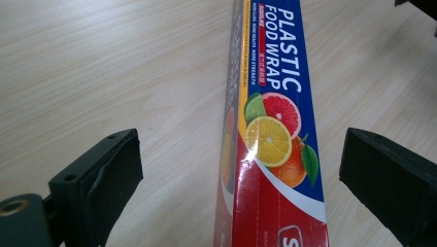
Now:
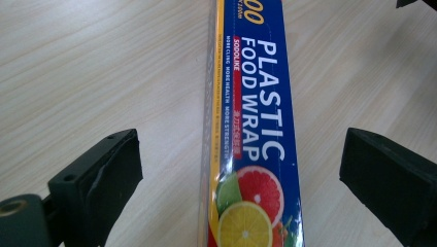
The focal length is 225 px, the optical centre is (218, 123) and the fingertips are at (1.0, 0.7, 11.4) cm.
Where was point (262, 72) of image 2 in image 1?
[282, 30]
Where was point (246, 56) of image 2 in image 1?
[269, 17]
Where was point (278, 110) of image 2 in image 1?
[296, 58]
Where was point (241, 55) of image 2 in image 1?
[265, 16]
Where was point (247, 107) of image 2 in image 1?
[270, 52]
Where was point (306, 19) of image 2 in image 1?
[316, 13]
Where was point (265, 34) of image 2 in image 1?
[284, 4]
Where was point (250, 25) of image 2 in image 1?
out of view
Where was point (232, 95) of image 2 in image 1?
[258, 43]
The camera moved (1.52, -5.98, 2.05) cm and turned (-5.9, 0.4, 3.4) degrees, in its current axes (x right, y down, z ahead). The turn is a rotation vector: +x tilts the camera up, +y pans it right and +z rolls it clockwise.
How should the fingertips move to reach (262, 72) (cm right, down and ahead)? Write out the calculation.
In image 1: (282, 30)
Lens distortion: small
Corrected for the turn = (282, 30) rotated by (5.9, -0.4, -3.4) degrees = (277, -2)
Parallax in y = -2 - 72 = -74 px
Pixels from centre = -2 - 123 = -125 px
Depth = (focal length * move down - pixels from centre * move ahead) / parallax = (225 * (-5.98) - (-125) * 2.05) / (-74) = (-1345.5 - (-256.25)) / (-74) = -1089.25 / (-74) = 14.7 cm
Right of the camera = (x - centre x) * depth / focal length = (262 - 218) * 14.7 / 225 = 2.9 cm
Down from the camera = (y - centre y) * depth / focal length = (72 - 123) * 14.7 / 225 = -3.3 cm
Offset = (right, down, depth) - fingertips = (2.9, -3.3, 14.7) - (1.0, 0.7, 11.4) = (1.9, -4.0, 3.3) cm
Between the fingers? no
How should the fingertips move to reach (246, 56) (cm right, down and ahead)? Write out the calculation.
In image 1: (269, 17)
Lens distortion: small
Corrected for the turn = (269, 17) rotated by (5.9, -0.4, -3.4) degrees = (263, -16)
Parallax in y = -16 - 56 = -72 px
Pixels from centre = -16 - 123 = -139 px
Depth = (focal length * move down - pixels from centre * move ahead) / parallax = (225 * (-5.98) - (-139) * 2.05) / (-72) = (-1345.5 - (-284.95)) / (-72) = -1060.55 / (-72) = 14.7 cm
Right of the camera = (x - centre x) * depth / focal length = (246 - 218) * 14.7 / 225 = 1.8 cm
Down from the camera = (y - centre y) * depth / focal length = (56 - 123) * 14.7 / 225 = -4.4 cm
Offset = (right, down, depth) - fingertips = (1.8, -4.4, 14.7) - (1.0, 0.7, 11.4) = (0.8, -5.1, 3.3) cm
Between the fingers? no
